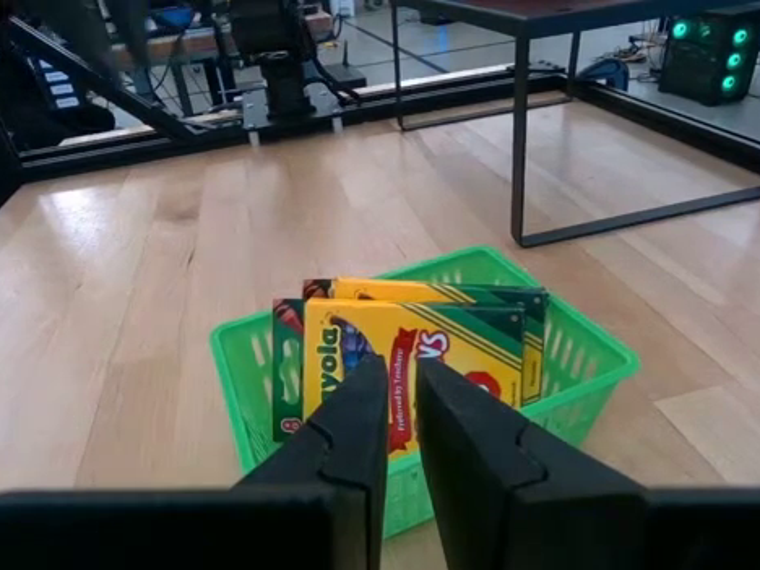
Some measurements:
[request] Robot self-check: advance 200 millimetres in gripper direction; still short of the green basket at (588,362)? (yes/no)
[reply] No.
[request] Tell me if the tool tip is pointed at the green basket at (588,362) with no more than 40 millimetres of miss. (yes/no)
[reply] No.
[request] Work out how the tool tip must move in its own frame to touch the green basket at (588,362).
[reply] Right by 86 millimetres / down by 50 millimetres / forward by 99 millimetres.
